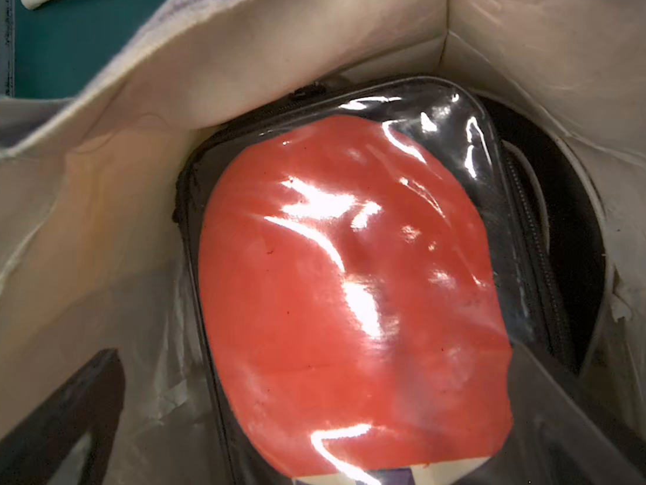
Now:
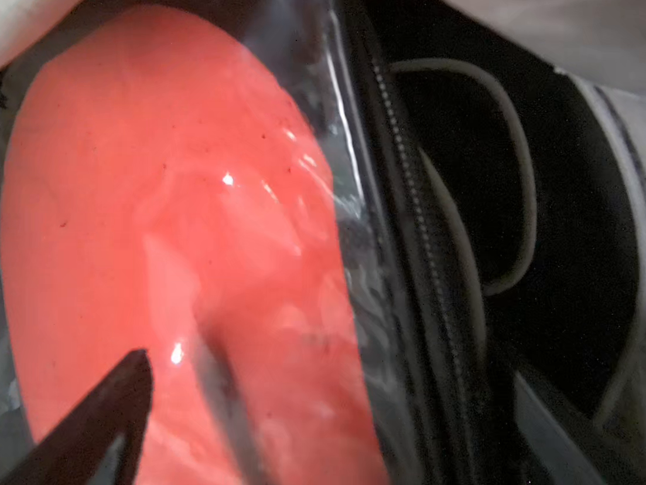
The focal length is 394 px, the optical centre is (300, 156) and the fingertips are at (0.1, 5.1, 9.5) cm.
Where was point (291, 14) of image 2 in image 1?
[446, 120]
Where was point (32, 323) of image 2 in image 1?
[231, 327]
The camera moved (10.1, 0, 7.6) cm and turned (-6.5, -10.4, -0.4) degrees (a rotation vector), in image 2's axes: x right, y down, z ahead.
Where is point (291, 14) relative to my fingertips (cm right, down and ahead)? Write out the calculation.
Match in image 1: (446, 120)
Lens distortion: small
Without the rotation = (446, 120) rotated by (6.5, 10.4, 0.4) degrees = (538, 70)
Parallax in x = 538 − 291 = 247 px
Pixels from centre = 538 − 300 = 238 px
Depth = (focal length × move right − pixels from centre × move ahead) ÷ parallax = (394 × 10.1 − 238 × 7.6) ÷ 247 = (3979.4 − 1808.8) ÷ 247 = 2170.6 ÷ 247 = 8.8 cm
Right of the camera ≈ -0.2 cm
Down from the camera ≈ -2.9 cm
From the fingertips = (right, down, depth) − fingertips = (-0.2, -2.9, 8.8) − (0.1, 5.1, 9.5) = (-0.3, -8.0, -0.7) cm
Between the fingers? no
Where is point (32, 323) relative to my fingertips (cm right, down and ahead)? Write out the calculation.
Match in image 1: (231, 327)
Lens distortion: small
Without the rotation = (231, 327) rotated by (6.5, 10.4, 0.4) degrees = (304, 274)
Parallax in x = 304 − 32 = 272 px
Pixels from centre = 304 − 300 = 4 px
Depth = (focal length × move right − pixels from centre × move ahead) ÷ parallax = (394 × 10.1 − 4 × 7.6) ÷ 272 = (3979.4 − 30.4) ÷ 272 = 3949 ÷ 272 = 14.5 cm
Right of the camera ≈ -9.9 cm
Down from the camera ≈ 5.8 cm
From the fingertips = (right, down, depth) − fingertips = (-9.9, 5.8, 14.5) − (0.1, 5.1, 9.5) = (-10.0, 0.7, 5.0) cm
Between the fingers? no
